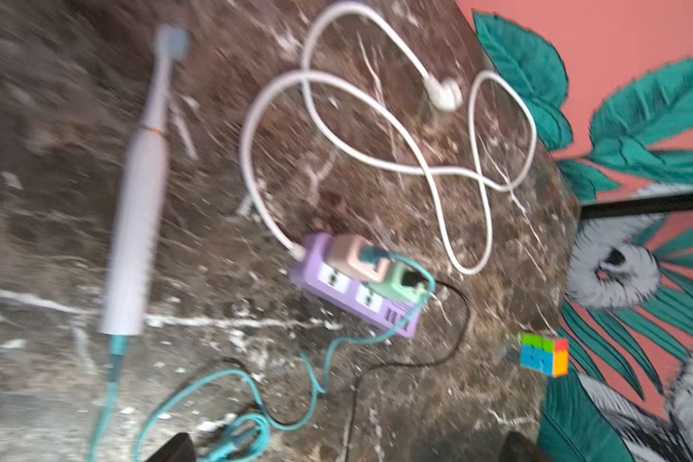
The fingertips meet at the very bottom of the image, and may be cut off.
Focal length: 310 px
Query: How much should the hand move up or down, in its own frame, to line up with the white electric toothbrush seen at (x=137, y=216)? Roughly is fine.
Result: Go 2 centimeters up.
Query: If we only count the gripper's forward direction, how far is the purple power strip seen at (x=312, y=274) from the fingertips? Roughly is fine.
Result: 19 centimeters from the fingertips.
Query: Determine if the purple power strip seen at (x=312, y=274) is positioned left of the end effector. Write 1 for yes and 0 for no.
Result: 1
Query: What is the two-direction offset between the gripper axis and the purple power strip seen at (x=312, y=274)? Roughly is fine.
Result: Move the gripper 3 centimeters left and 4 centimeters down.
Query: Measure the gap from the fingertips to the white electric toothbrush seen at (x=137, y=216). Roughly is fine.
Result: Roughly 20 centimeters.
